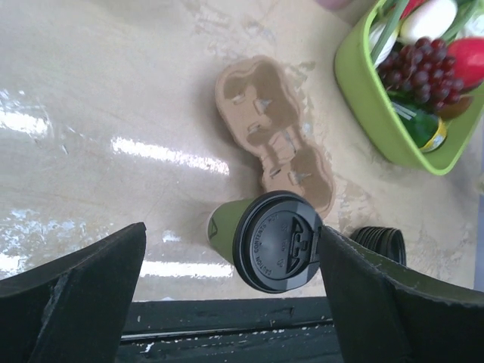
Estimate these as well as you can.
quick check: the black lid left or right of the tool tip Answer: Compared with the jaws, the black lid is off to the right.
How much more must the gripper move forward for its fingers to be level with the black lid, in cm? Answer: The forward distance from the fingertips along the gripper's pointing direction to the black lid is 5.4 cm.
